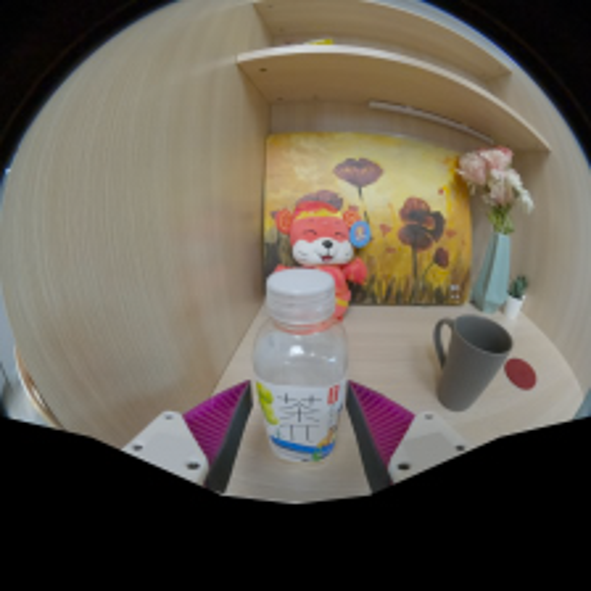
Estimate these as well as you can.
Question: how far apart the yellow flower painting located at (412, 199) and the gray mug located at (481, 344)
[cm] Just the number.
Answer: 34.7

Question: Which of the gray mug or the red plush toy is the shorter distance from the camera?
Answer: gray mug

